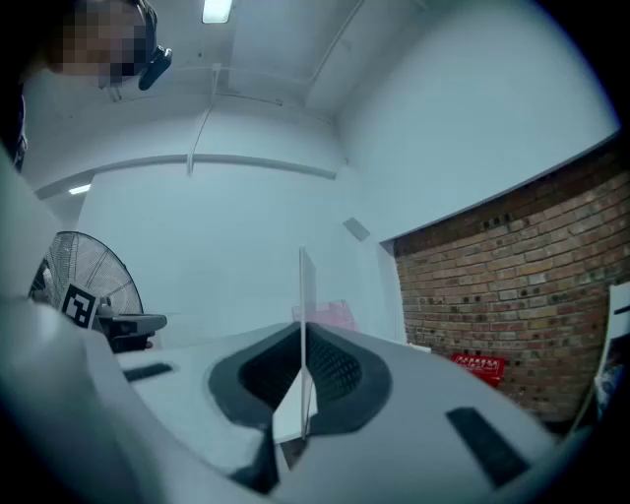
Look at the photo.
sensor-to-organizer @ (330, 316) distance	32.0 in
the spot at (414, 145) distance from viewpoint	28.5 in
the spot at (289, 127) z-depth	46.0 in
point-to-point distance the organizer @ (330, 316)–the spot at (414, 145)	47.5 in
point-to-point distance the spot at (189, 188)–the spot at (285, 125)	41.0 in
